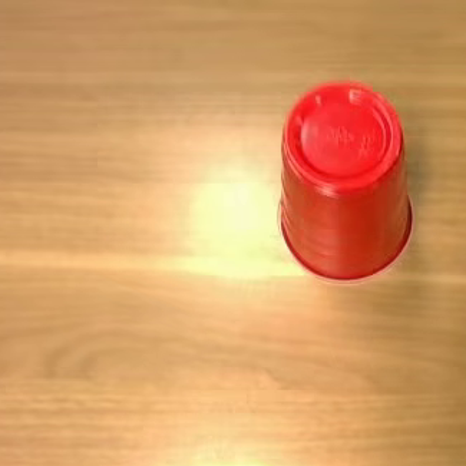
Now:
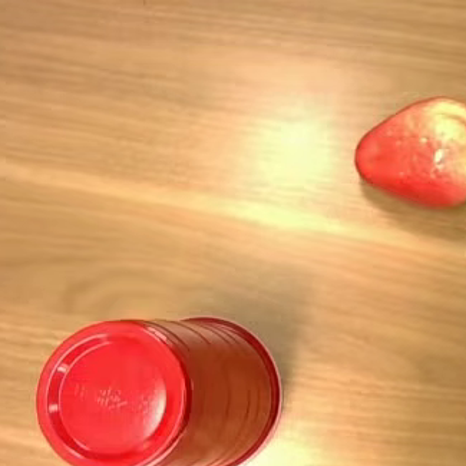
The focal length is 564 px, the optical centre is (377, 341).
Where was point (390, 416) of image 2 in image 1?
[354, 427]
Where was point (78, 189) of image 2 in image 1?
[47, 266]
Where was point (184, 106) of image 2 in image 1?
[135, 182]
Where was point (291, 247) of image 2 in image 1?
[246, 292]
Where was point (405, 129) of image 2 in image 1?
hidden
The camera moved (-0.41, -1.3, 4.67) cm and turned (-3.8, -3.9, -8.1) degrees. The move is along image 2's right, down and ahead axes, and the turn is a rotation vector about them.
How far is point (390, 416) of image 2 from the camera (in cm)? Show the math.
Match in image 1: (354, 427)
Lens distortion: small
With the camera's turn undone = (354, 427) rotated by (3.8, 3.9, 8.1) degrees = (383, 388)
Shift in y = 388 - 416 = -28 px
Pixels from centre = 388 - 341 = 47 px
Depth = (focal length * move down - pixels from centre * move ahead) / shift = (564 * (-1.3) - 47 * 4.67) / (-28) = (-733.2 - 219.49) / (-28) = -952.69 / (-28) = 34.0 cm
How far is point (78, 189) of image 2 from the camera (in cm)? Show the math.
Match in image 1: (47, 266)
Lens distortion: too large to triangulate
Depth ~ 34.5 cm
